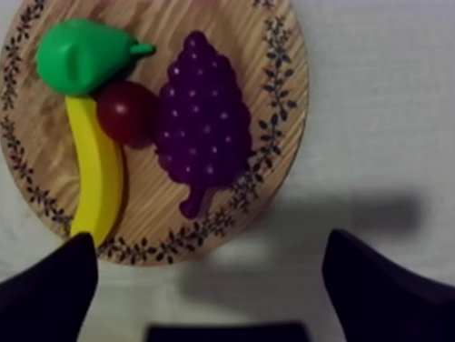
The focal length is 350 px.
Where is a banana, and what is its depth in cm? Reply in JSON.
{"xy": [99, 174], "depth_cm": 28.3}
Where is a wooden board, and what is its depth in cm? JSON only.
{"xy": [282, 65], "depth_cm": 25.7}
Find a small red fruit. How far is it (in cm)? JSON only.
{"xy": [126, 112], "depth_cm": 26.5}
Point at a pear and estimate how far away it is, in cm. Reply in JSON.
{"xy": [83, 56], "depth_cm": 25.8}
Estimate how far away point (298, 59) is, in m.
0.251
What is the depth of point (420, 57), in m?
0.232
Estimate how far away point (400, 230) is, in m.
0.255
